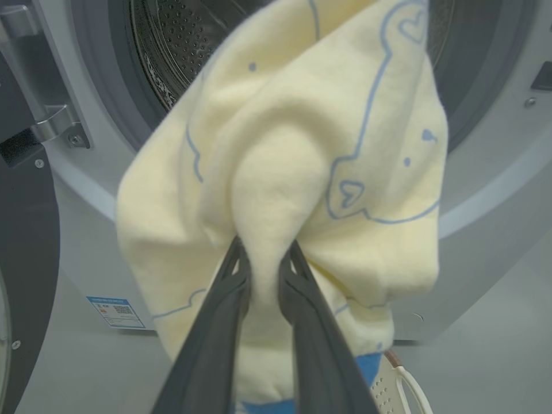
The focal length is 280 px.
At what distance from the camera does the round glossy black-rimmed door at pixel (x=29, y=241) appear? Depth: 20.6 cm.
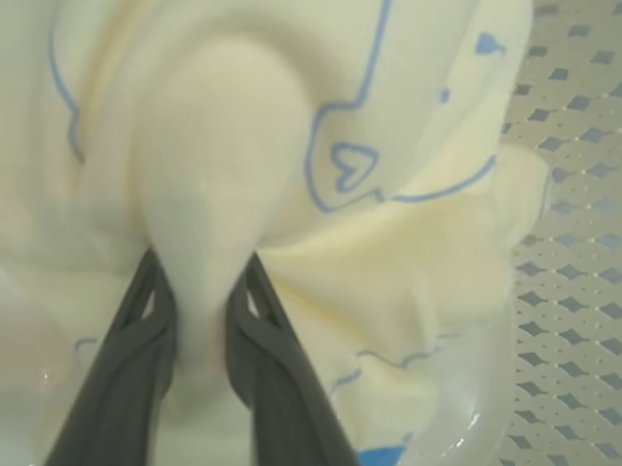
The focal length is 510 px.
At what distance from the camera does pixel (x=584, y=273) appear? Depth: 18.7 cm.
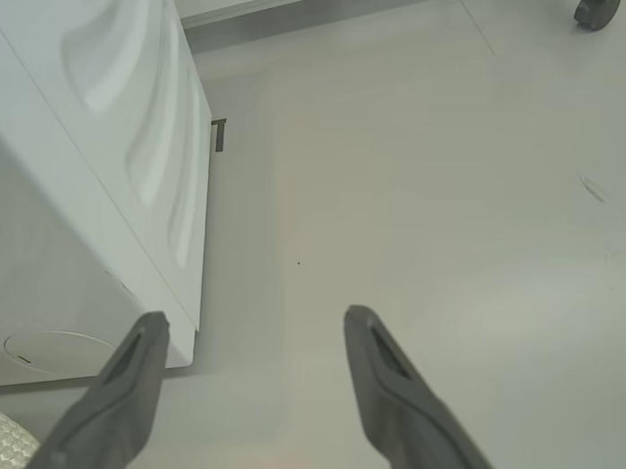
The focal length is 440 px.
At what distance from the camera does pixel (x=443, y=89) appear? Depth: 68.3 cm.
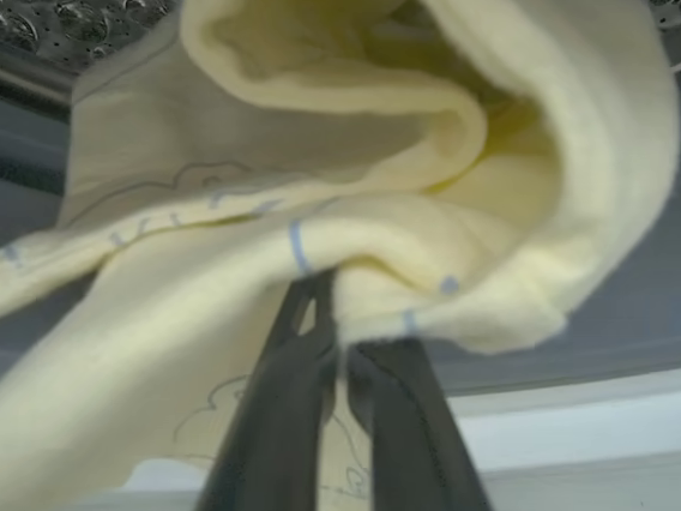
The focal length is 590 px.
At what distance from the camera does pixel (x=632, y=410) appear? Depth: 23.6 cm.
